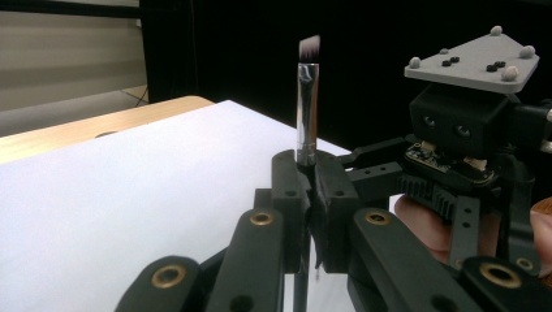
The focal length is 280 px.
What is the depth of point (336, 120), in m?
1.03
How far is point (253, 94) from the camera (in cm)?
123.4
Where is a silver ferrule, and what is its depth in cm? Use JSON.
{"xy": [307, 69], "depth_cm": 8.8}
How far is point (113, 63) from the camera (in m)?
1.50
